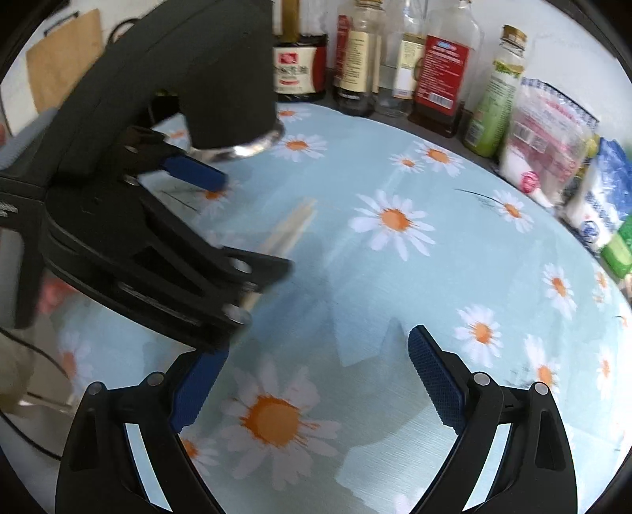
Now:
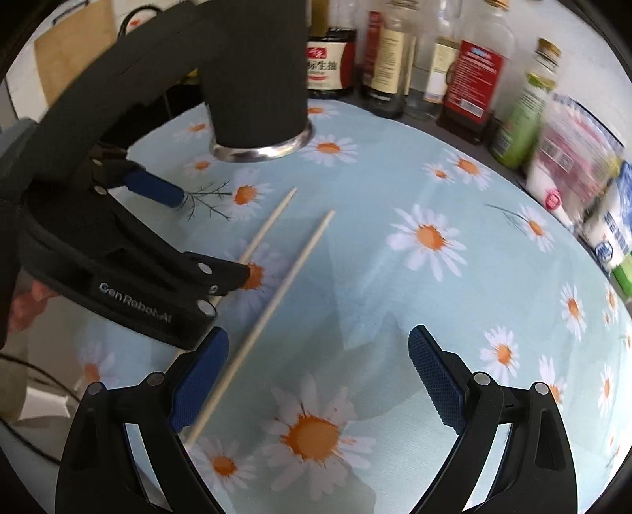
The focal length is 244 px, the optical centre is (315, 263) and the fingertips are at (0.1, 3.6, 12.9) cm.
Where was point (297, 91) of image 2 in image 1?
[267, 91]
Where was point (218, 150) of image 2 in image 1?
[194, 153]
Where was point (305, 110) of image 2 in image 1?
[274, 110]
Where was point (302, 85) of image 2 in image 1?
[270, 87]
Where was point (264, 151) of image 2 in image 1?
[236, 151]
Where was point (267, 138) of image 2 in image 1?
[238, 139]
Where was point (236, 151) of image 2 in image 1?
[210, 153]
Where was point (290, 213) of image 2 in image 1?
[258, 206]
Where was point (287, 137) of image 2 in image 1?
[258, 137]
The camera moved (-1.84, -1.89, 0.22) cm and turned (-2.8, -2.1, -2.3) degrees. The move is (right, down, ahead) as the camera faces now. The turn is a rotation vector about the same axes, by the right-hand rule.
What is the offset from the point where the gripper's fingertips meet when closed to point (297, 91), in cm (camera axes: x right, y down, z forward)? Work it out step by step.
Same point in image 1: (267, 91)
Lens distortion: too large to triangulate
Depth by eye: about 18.2 cm
Right of the camera: about -1.6 cm
Down from the camera: about -15.6 cm
Offset = (right, down, depth) - fingertips = (-1.6, -15.6, 18.2) - (0.1, 3.6, 12.9) = (-1.7, -19.2, 5.3) cm
Would closing now pinch that exact spot? no
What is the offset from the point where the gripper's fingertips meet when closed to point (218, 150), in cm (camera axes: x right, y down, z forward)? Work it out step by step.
Same point in image 1: (194, 153)
Lens distortion: too large to triangulate
Depth by eye: about 21.4 cm
Right of the camera: about -9.8 cm
Down from the camera: about -11.4 cm
Offset = (right, down, depth) - fingertips = (-9.8, -11.4, 21.4) - (0.1, 3.6, 12.9) = (-9.9, -15.0, 8.5) cm
Would closing now pinch that exact spot? no
